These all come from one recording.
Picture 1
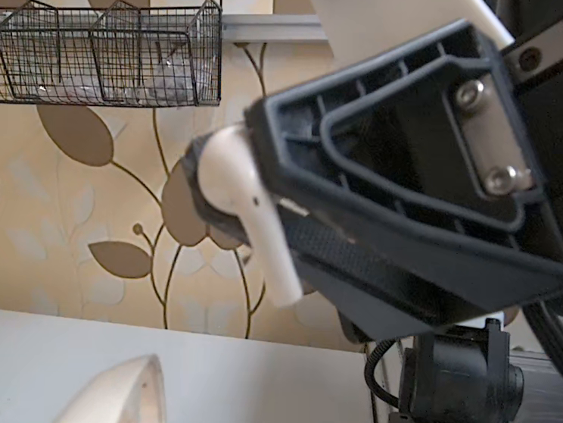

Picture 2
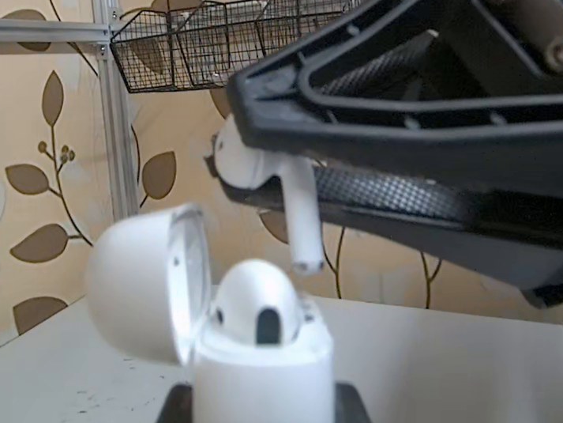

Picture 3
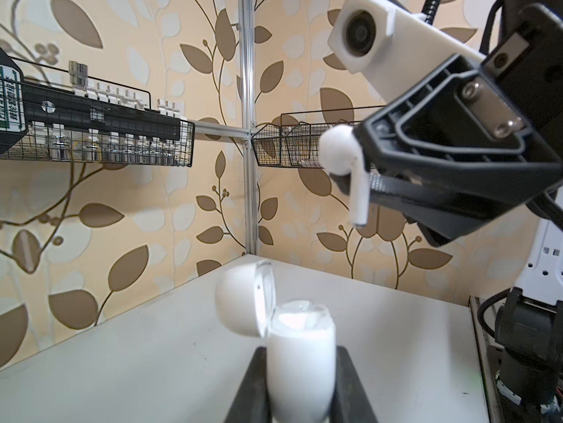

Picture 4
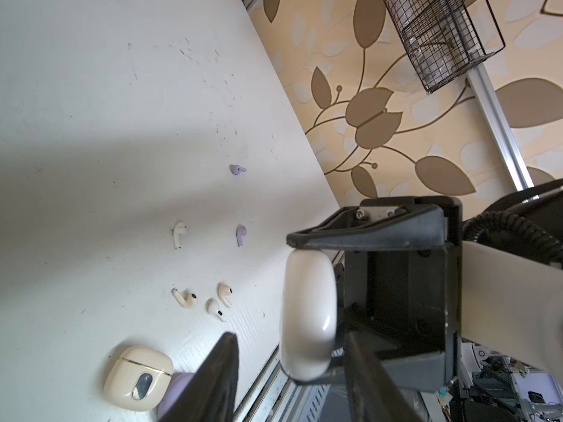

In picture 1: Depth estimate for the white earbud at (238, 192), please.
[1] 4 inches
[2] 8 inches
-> 1
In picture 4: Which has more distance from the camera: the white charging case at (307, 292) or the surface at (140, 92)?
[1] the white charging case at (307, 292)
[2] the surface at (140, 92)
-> 2
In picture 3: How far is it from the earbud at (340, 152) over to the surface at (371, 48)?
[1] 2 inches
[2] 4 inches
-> 2
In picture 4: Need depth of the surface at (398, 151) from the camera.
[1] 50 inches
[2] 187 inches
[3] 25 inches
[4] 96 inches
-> 3
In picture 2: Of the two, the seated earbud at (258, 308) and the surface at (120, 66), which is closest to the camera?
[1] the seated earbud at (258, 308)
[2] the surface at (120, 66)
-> 1
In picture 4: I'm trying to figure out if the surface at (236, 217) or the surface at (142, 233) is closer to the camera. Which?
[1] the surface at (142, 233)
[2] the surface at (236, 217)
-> 1
